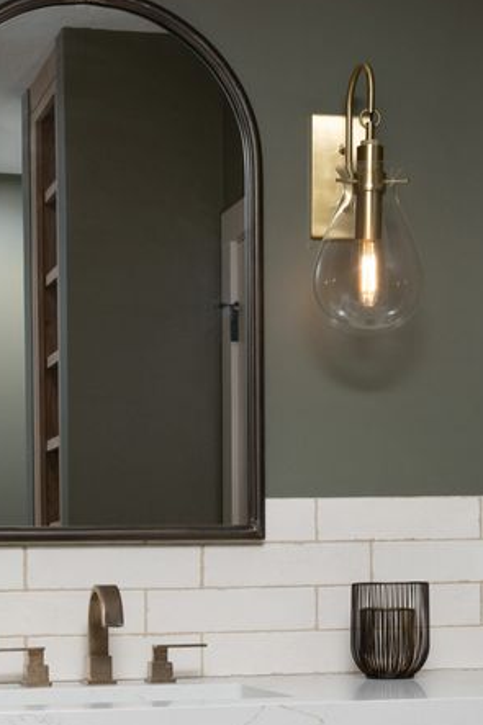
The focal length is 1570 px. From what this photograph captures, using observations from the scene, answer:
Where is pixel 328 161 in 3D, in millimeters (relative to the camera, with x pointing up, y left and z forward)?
(351, -151, 2858)

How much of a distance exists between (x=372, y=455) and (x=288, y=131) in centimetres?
59

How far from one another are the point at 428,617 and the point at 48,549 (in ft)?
2.16

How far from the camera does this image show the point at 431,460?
2.87m

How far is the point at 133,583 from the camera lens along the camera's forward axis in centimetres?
267

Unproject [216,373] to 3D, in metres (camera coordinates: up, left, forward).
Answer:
(-0.02, 0.04, 2.75)

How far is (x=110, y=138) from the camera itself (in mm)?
2758

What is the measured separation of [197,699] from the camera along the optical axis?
2.51 m

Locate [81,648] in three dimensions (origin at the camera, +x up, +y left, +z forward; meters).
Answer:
(-0.48, 0.27, 2.62)

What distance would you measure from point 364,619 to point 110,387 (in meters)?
0.58

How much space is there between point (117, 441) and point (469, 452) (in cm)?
66

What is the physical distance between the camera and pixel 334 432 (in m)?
2.82

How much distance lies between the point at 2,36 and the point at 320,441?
34.6 inches

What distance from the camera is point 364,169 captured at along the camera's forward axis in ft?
9.05

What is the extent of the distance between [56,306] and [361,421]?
59cm

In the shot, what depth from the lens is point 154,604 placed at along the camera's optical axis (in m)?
2.68

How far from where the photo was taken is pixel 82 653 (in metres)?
2.61

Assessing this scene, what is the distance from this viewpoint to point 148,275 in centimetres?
274
